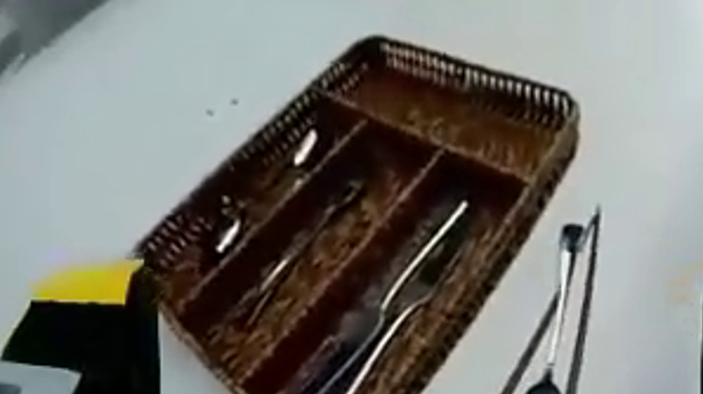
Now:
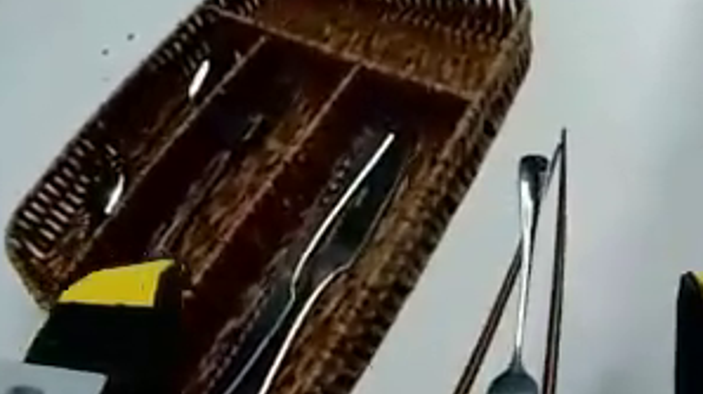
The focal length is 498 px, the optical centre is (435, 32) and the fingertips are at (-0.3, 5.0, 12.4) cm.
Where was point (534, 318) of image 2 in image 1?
[564, 343]
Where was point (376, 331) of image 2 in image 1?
[445, 348]
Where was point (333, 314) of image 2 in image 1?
[413, 335]
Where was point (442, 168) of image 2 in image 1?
[504, 231]
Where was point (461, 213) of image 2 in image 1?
[515, 265]
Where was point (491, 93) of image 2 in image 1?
[544, 176]
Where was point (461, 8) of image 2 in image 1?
[523, 105]
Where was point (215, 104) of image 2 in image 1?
[324, 172]
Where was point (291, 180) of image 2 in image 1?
[384, 235]
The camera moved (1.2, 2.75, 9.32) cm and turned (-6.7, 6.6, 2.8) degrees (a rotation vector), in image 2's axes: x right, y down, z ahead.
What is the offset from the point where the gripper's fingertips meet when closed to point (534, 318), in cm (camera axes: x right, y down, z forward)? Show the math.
Same point in image 1: (564, 343)
Lens distortion: too large to triangulate
Depth by eye ~ 23.2 cm
Right of the camera ~ 5.3 cm
Down from the camera ~ 15.3 cm
Offset = (right, down, depth) - fingertips = (5.3, 15.3, 23.2) - (-0.3, 5.0, 12.4) = (5.6, 10.3, 10.8) cm
If I closed now, would that point be between the fingertips? no
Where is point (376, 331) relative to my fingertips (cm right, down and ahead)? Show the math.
Same point in image 1: (445, 348)
Lens distortion: too large to triangulate
Depth by eye ~ 22.1 cm
Right of the camera ~ -3.0 cm
Down from the camera ~ 15.3 cm
Offset = (right, down, depth) - fingertips = (-3.0, 15.3, 22.1) - (-0.3, 5.0, 12.4) = (-2.7, 10.3, 9.7) cm
If I closed now, would that point be between the fingertips? no
